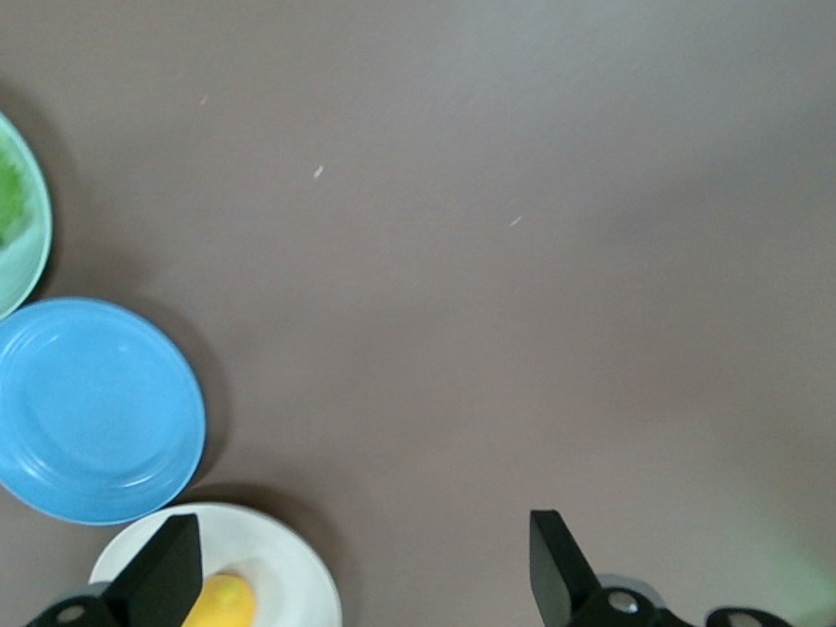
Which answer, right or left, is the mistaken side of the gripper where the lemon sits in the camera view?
Right.

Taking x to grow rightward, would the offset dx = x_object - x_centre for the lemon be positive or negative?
Negative.

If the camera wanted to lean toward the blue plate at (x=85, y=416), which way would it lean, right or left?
Left.

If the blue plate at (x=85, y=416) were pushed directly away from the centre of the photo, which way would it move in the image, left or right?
Left.

